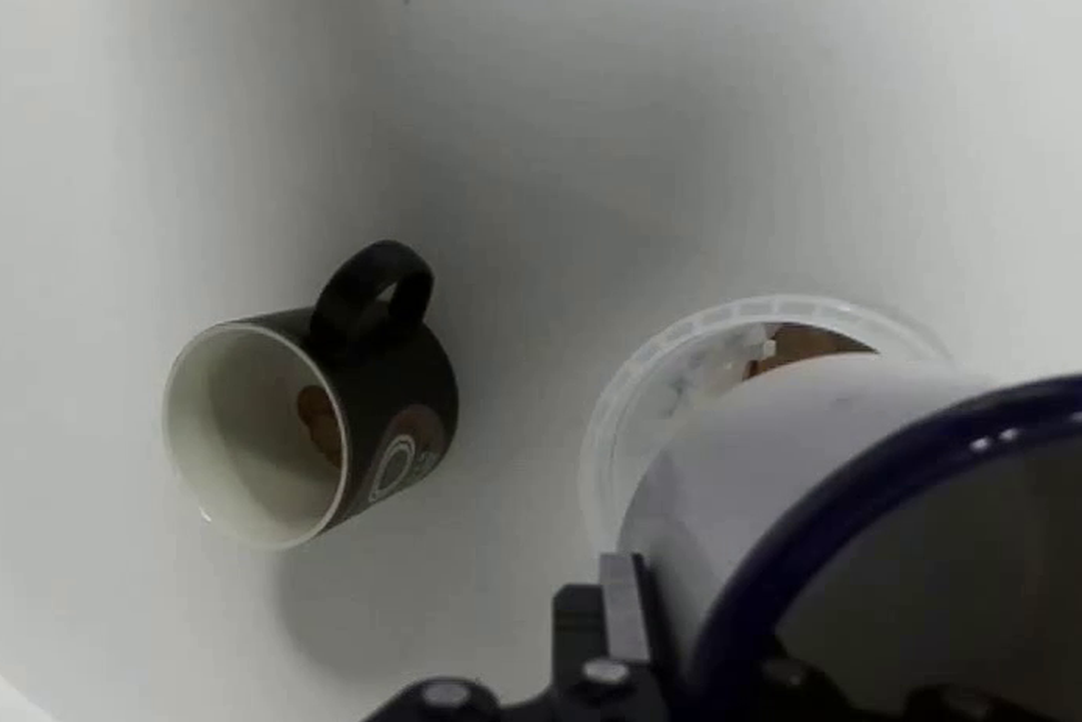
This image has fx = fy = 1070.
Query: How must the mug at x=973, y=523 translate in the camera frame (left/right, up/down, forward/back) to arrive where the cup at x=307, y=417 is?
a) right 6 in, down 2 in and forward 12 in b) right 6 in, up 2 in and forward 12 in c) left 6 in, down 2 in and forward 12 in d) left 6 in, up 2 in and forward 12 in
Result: d) left 6 in, up 2 in and forward 12 in
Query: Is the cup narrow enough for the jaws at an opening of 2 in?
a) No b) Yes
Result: a) No
